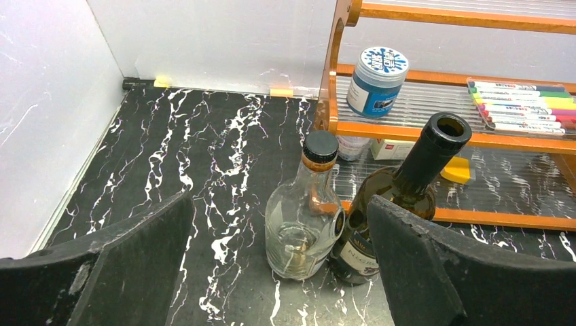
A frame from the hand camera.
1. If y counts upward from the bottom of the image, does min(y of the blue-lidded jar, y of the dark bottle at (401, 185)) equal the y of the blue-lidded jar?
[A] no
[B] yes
A
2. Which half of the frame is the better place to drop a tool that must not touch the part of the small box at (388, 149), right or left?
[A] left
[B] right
A
